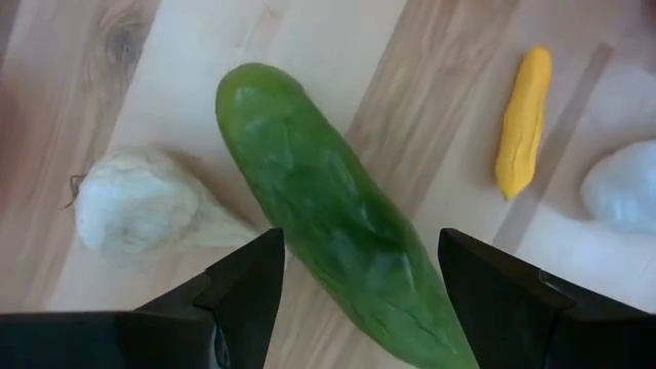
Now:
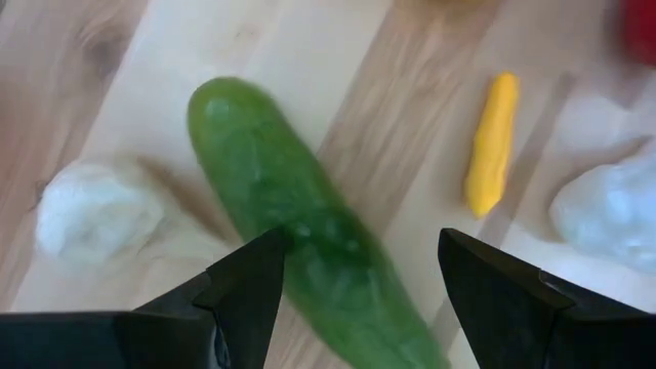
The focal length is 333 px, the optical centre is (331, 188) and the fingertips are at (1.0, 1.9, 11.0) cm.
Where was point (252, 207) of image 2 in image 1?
[286, 196]
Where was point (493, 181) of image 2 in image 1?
[523, 164]
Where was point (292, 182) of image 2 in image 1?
[325, 170]
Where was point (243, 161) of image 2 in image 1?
[275, 150]
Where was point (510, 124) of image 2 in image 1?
[542, 104]
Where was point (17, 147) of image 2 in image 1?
[47, 141]
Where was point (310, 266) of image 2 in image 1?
[344, 253]
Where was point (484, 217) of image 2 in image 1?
[513, 199]
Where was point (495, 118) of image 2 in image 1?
[525, 98]
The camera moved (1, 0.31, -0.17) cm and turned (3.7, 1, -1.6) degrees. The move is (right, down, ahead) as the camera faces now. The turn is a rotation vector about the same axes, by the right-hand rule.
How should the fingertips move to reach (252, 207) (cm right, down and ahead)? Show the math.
Same point in image 1: (286, 196)
Lens distortion: small
Corrected for the turn = (286, 196) rotated by (-3.7, -1, 1.6) degrees = (279, 216)
Parallax in x = 279 − 252 = 27 px
Pixels from centre = 279 − 331 = -52 px
Depth = (focal length × move right − pixels from centre × move ahead) ÷ parallax = (333 × 1 − (-52) × (-0.17)) ÷ 27 = (333 − 8.84) ÷ 27 = 324.16 ÷ 27 = 12.0 cm
Right of the camera = (x − centre x) × depth ÷ focal length = (252 − 331) × 12.0 ÷ 333 = -2.8 cm
Down from the camera = (y − centre y) × depth ÷ focal length = (207 − 188) × 12.0 ÷ 333 = 0.7 cm
From the fingertips = (right, down, depth) − fingertips = (-2.8, 0.7, 12.0) − (1.0, 1.9, 11.0) = (-3.8, -1.2, 1.0) cm
Between the fingers? maybe
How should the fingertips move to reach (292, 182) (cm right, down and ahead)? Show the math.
Same point in image 1: (325, 170)
Lens distortion: small
Corrected for the turn = (325, 170) rotated by (-3.7, -1, 1.6) degrees = (319, 191)
Parallax in x = 319 − 292 = 27 px
Pixels from centre = 319 − 331 = -12 px
Depth = (focal length × move right − pixels from centre × move ahead) ÷ parallax = (333 × 1 − (-12) × (-0.17)) ÷ 27 = (333 − 2.04) ÷ 27 = 330.96 ÷ 27 = 12.3 cm
Right of the camera = (x − centre x) × depth ÷ focal length = (292 − 331) × 12.3 ÷ 333 = -1.4 cm
Down from the camera = (y − centre y) × depth ÷ focal length = (182 − 188) × 12.3 ÷ 333 = -0.2 cm
From the fingertips = (right, down, depth) − fingertips = (-1.4, -0.2, 12.3) − (1.0, 1.9, 11.0) = (-2.4, -2.1, 1.3) cm
Between the fingers? no
